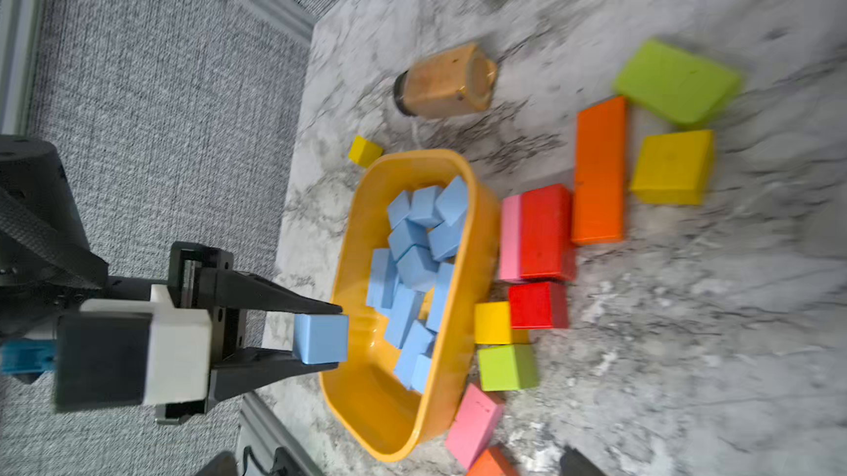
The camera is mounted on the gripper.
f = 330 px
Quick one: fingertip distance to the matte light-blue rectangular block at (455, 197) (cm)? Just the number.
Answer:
21.9
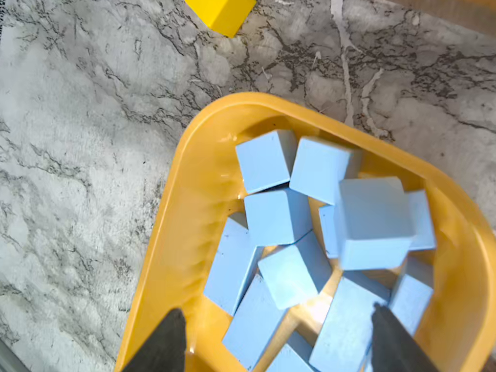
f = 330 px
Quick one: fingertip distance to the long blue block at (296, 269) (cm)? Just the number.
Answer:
10.1
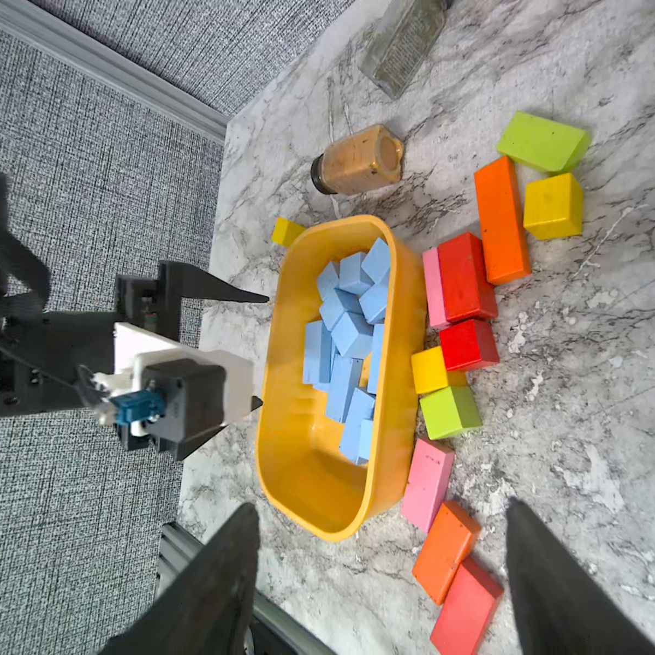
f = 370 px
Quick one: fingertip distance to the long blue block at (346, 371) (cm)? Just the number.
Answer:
27.9
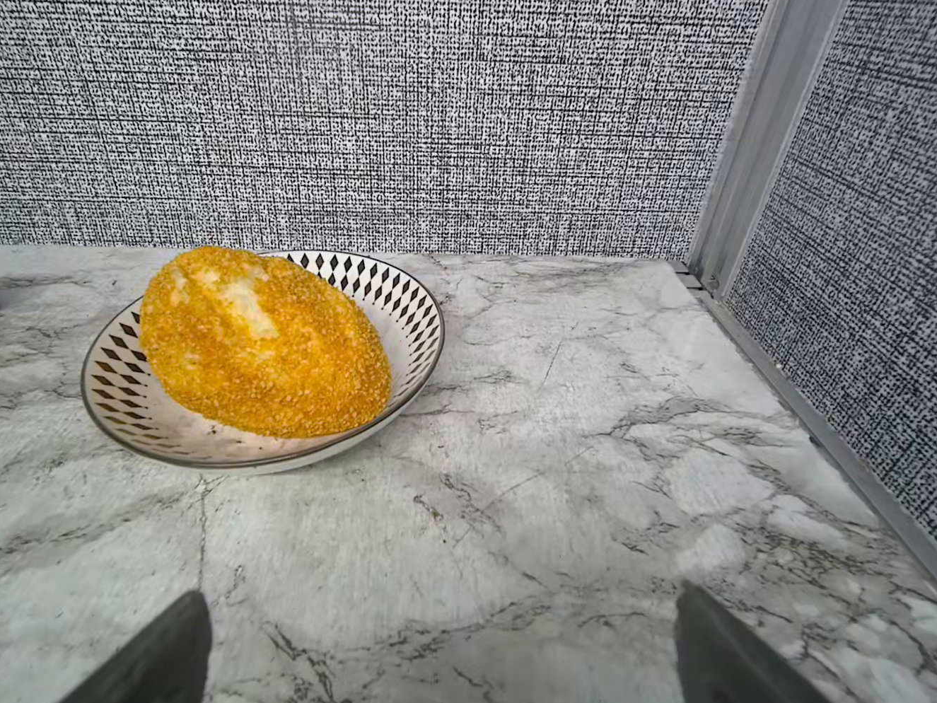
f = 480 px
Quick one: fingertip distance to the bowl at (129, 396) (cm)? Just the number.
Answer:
25.1
